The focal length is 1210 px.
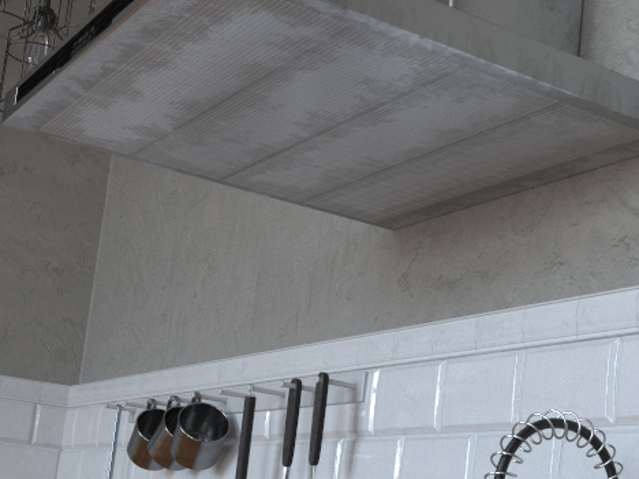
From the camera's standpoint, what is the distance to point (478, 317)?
1838 millimetres

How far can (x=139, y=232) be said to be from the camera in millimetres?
3335

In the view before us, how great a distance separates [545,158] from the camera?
1.72 metres

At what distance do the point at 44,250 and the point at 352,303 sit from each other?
1524 mm

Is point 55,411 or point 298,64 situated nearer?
point 298,64

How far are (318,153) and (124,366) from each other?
5.16 feet

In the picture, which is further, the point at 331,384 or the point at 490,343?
the point at 331,384

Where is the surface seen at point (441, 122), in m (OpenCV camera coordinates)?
(0.16, -0.15, 1.63)

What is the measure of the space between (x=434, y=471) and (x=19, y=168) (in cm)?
205

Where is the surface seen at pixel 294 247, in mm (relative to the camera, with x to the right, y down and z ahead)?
(-52, 18, 2515)

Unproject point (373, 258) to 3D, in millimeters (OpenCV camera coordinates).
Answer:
(99, 36, 2229)

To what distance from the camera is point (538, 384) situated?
168cm

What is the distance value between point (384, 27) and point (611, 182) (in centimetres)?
50

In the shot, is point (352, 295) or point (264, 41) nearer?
point (264, 41)

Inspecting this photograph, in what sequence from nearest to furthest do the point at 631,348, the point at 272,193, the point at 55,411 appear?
the point at 631,348 → the point at 272,193 → the point at 55,411

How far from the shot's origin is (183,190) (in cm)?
312

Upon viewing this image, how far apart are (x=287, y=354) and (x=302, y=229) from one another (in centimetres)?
29

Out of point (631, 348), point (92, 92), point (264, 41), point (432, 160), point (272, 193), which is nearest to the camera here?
point (264, 41)

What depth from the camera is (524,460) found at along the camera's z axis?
1663 mm

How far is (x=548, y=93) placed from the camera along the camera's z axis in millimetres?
1496

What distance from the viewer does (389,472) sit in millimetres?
1945

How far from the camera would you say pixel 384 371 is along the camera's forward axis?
2.03 m

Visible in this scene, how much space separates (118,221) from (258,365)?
1206 millimetres
